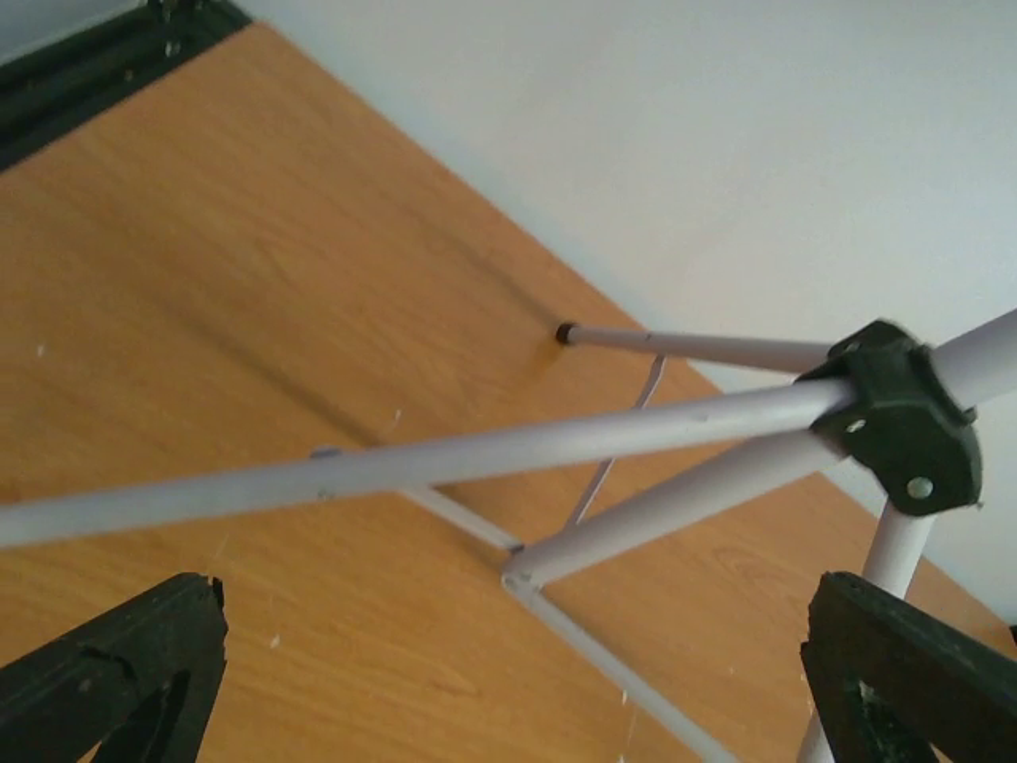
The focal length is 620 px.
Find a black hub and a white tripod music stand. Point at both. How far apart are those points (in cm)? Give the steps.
Black hub: at (898, 417), depth: about 16.9 cm
White tripod music stand: at (477, 458), depth: about 18.0 cm
Difference across the image: about 11.6 cm
Depth difference = 18.0 - 16.9 = 1.1 cm
Straight-line distance = sqrt(difference across the image^2 + depth difference^2) = sqrt(11.6^2 + 1.1^2) = 11.7 cm
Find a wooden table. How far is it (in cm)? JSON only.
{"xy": [239, 239], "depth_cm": 35.9}
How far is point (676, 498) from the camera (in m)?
0.23
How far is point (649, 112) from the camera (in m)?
0.47
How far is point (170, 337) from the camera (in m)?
0.30
